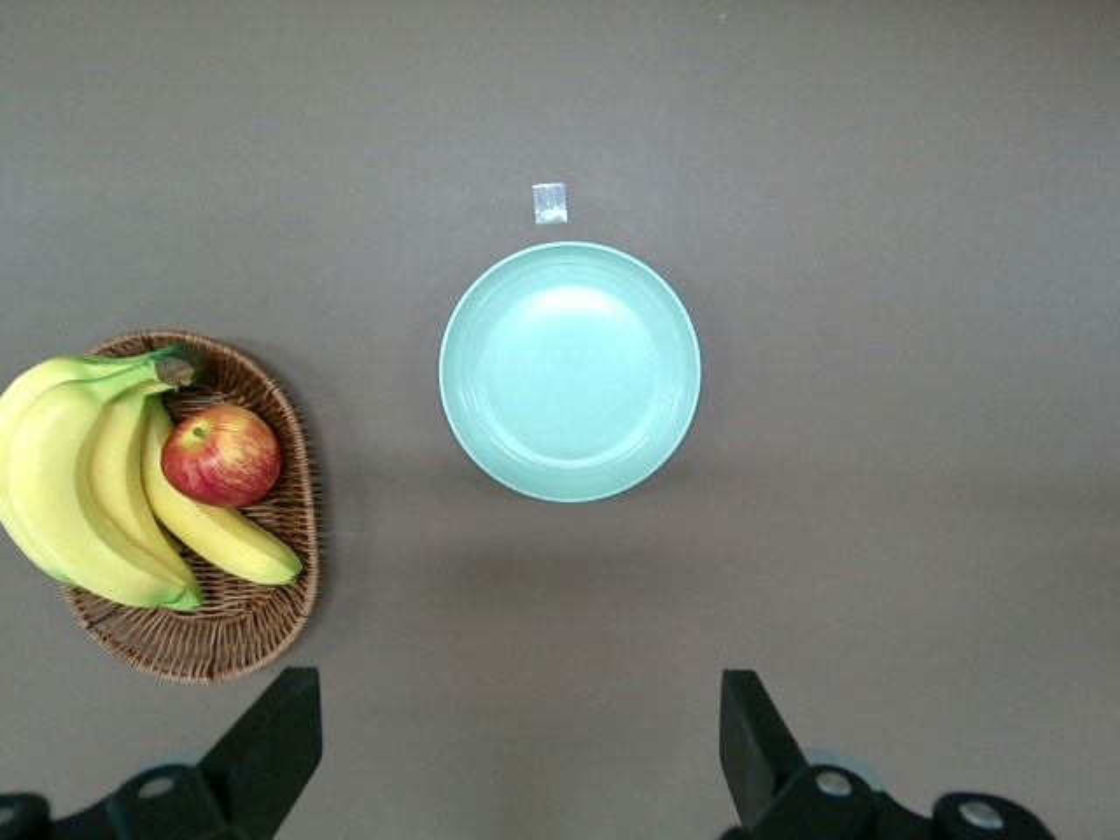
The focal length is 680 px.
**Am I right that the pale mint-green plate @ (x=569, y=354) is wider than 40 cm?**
No.

